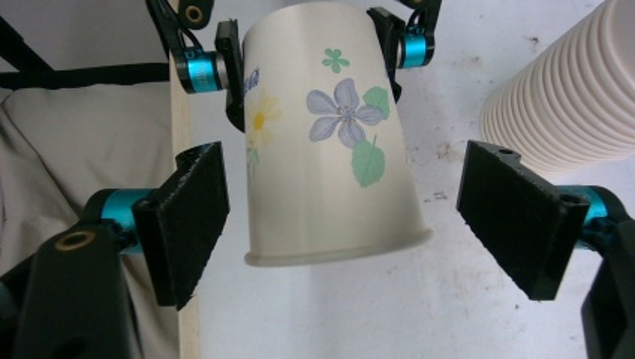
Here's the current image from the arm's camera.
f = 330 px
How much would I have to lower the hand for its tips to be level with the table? 10 cm.
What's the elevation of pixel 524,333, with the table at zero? 0 cm.
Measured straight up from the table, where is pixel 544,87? 6 cm.
